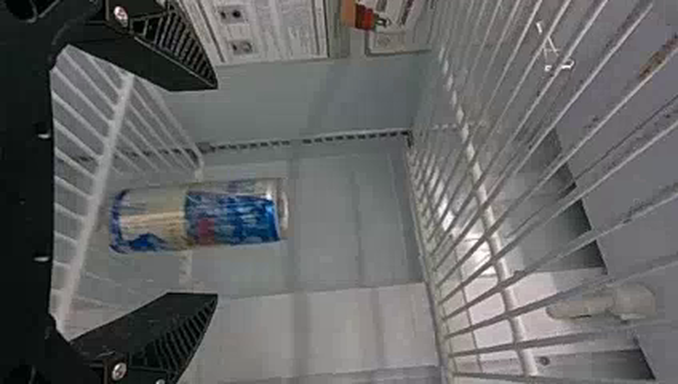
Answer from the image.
how far the spot at (437,63) from the spot at (342,216)
I need it in millimetres. Roughly is fine. Answer: 216
Need to know if the spot at (445,168) is further from the camera than the spot at (176,100). Return a boolean. Answer: False
I'm trying to figure out if the spot at (342,216) or the spot at (341,32) is closer to the camera. Which? Answer: spot at (341,32)
What is the distance between the camera and the spot at (437,63)? I need it in millimetres. Roughly is fine. Answer: 316
From this vantage point, how far off is the spot at (207,128)? I need it in millimetres. Roughly is fine. Answer: 419
how far between the spot at (445,168) and the spot at (517,255)
I need it in millimetres. Roughly is fine. Answer: 175
What's the camera depth reading for the spot at (517,255)? I need it in millimetres. Roughly is fine. Answer: 410
What's the as-the-crow-flies distance from the spot at (207,128) to the spot at (176,100)? I need it in millimetres. Roughly is fine. Answer: 53
